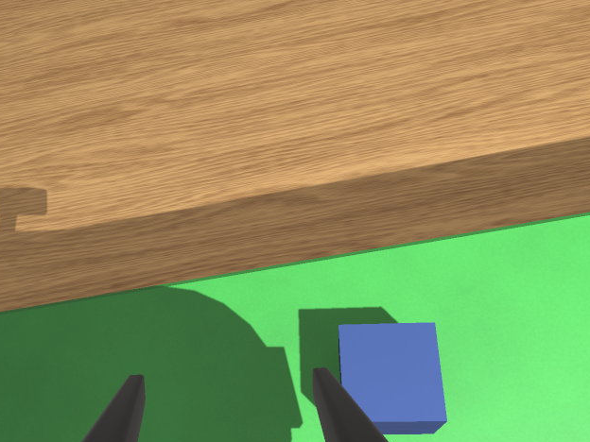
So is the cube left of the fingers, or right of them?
Right
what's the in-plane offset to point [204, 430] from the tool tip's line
Left: 0.7 cm, down: 5.4 cm
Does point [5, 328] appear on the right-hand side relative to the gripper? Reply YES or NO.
NO
